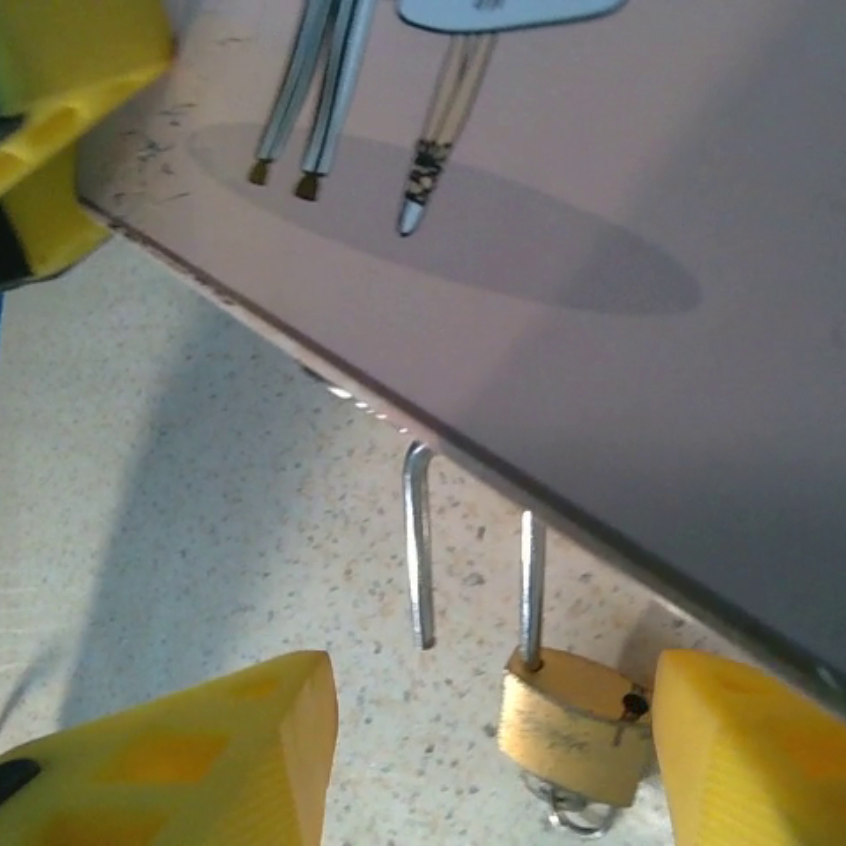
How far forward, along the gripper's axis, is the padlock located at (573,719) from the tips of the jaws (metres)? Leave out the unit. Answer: 0.025
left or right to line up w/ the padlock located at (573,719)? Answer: right
